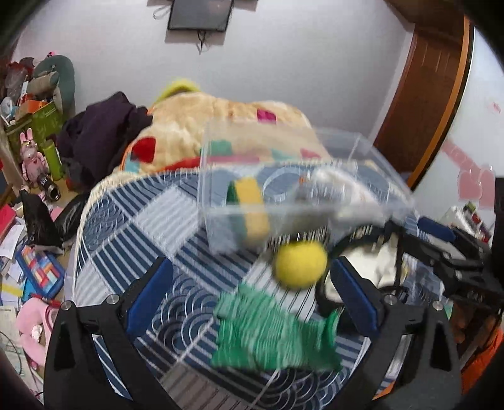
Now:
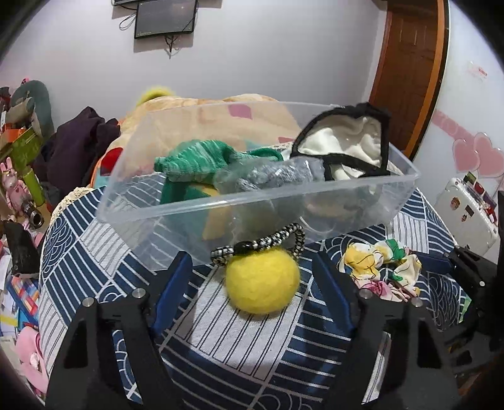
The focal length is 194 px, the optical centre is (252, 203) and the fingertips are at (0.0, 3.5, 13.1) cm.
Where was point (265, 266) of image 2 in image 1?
[305, 254]
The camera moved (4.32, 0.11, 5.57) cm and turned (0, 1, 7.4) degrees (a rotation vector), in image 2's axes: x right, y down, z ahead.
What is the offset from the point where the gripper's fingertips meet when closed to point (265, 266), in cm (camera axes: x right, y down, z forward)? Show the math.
Match in image 1: (305, 254)
Lens distortion: too large to triangulate
Estimated depth ≈ 10.5 cm
Right of the camera = (x - centre x) · depth / focal length = (265 - 252) · 10.5 / 194 = 0.7 cm
Down from the camera = (y - centre y) · depth / focal length = (266 - 203) · 10.5 / 194 = 3.4 cm
From the fingertips = (right, down, depth) - fingertips = (0.7, 3.4, 10.5) - (0.0, 3.5, 13.1) = (0.7, -0.1, -2.6) cm
Between the fingers? yes
